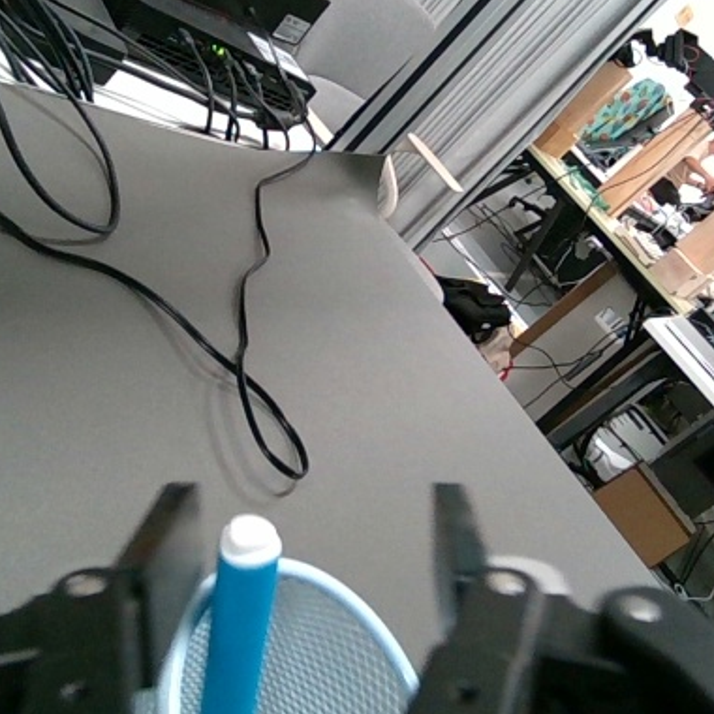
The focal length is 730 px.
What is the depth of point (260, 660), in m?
0.144
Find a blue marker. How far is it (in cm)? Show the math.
Location: (243, 619)
Opposite edges: (210, 615), (270, 624)
Size in the image = sqrt((270 - 210)^2 + (624 - 615)^2) = 61 px
Physical size ≈ 1.1 cm
Depth = focal length * physical size / size in the image = 730 * 1.1 / 61 = 13.2 cm
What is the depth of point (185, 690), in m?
0.165
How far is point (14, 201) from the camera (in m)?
0.402
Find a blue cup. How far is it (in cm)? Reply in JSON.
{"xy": [327, 647], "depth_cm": 23.2}
